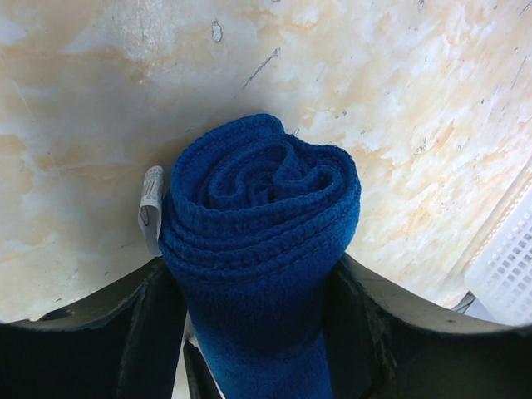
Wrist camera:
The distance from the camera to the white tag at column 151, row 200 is 11.0 cm.
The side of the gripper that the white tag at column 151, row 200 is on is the left.
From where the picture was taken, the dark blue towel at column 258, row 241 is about 10.3 cm away.
